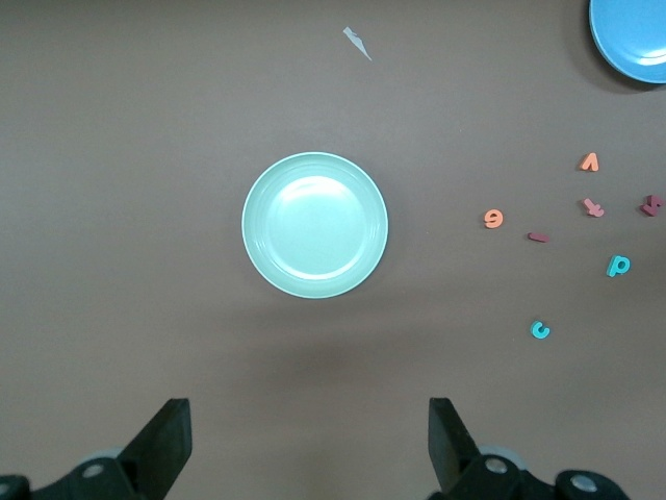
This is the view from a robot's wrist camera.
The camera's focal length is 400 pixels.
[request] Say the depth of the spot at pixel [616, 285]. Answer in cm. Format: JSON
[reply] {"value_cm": 58.0}
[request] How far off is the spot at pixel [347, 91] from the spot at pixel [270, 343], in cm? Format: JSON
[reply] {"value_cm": 37.1}
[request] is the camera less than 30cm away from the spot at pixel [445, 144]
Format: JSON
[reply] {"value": false}
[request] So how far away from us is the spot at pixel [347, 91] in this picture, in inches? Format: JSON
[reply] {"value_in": 21.6}
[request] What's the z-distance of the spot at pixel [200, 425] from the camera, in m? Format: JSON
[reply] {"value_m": 0.603}
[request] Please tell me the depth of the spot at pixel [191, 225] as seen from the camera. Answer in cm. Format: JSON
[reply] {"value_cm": 56.9}
